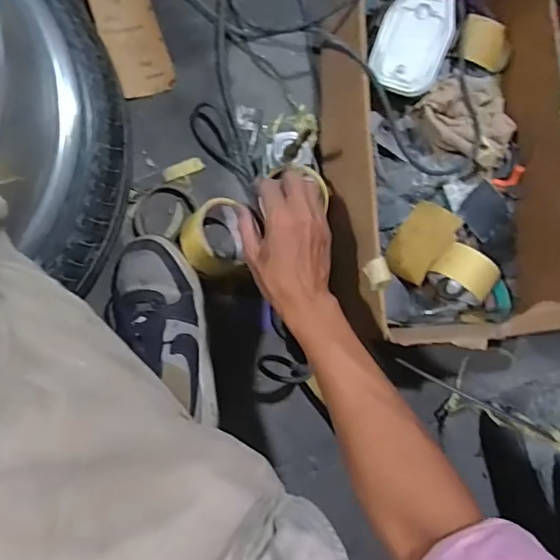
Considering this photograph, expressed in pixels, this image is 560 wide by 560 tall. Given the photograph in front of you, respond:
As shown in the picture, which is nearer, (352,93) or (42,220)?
(42,220)

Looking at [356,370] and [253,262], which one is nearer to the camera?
[356,370]

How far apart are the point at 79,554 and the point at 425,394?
21.95 inches

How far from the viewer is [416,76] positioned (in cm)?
64.5

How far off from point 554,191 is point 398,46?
27.5cm

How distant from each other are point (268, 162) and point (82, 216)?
0.771 feet

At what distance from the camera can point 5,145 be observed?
48.3cm

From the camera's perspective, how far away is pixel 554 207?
64.6cm

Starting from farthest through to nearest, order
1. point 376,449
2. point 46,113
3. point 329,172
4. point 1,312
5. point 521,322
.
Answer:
1. point 329,172
2. point 521,322
3. point 46,113
4. point 376,449
5. point 1,312

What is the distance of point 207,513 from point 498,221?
548 millimetres

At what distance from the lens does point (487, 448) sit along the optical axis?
0.745 meters

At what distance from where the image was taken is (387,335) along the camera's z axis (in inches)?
23.43

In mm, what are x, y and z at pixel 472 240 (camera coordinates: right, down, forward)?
(271, -56, 711)

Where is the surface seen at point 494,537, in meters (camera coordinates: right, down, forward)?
(0.131, 0.157, 0.313)

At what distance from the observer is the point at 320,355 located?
448mm

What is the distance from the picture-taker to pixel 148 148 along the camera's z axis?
68.7 centimetres

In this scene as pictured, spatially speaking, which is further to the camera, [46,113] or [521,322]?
[521,322]

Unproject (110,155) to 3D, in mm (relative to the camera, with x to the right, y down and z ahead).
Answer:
(-183, -134, 550)

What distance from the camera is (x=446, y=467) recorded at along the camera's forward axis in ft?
1.270

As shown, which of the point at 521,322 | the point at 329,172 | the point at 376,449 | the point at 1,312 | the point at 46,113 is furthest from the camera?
the point at 329,172

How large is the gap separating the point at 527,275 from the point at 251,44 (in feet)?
1.629

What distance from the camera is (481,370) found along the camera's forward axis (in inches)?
29.81

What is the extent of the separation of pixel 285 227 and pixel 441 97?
0.355m
